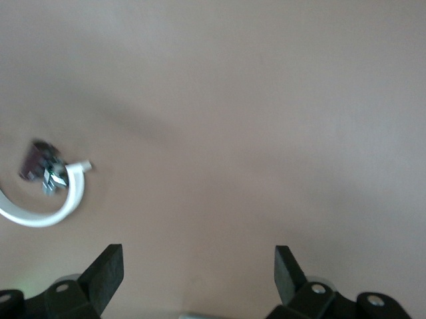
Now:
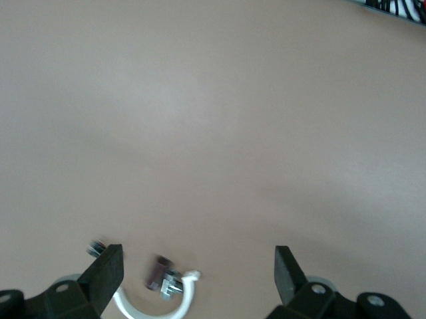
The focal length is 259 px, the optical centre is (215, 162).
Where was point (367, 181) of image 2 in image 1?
[311, 62]
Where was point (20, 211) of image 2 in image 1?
out of view
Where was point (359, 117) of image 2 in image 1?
out of view
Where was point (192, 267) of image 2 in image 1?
[82, 156]
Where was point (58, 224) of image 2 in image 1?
out of view
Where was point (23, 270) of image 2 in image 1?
out of view
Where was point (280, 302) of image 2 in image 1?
on the gripper
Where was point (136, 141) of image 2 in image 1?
out of view
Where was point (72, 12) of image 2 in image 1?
out of view
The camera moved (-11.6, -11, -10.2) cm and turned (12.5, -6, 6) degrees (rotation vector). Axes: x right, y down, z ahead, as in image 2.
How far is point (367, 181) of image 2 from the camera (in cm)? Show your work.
In image 1: (311, 62)
Lens distortion: small
Corrected for the turn = (311, 62) rotated by (-12.5, 6, -6) degrees = (328, 109)
Shift in y = 109 - 181 = -72 px
Pixels from centre = 109 - 162 = -53 px
Depth = (focal length * move down - pixels from centre * move ahead) / shift = (259 * (-11) - (-53) * (-10.2)) / (-72) = (-2849 - 540.6) / (-72) = -3389.6 / (-72) = 47.1 cm
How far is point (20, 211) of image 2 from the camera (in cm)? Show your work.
In image 1: out of view, so can't triangulate
Depth ≈ 56.2 cm
